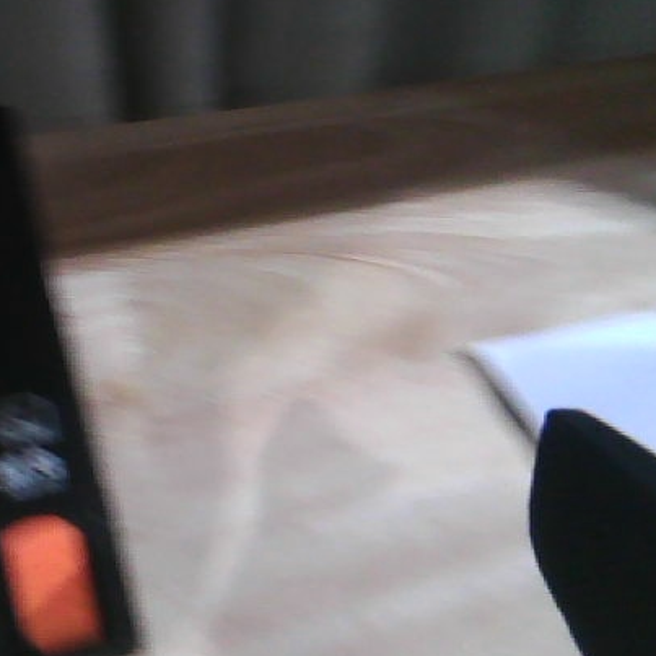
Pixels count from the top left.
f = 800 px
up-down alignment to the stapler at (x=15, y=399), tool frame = Down 32 millimetres.
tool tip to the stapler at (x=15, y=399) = 96 millimetres.
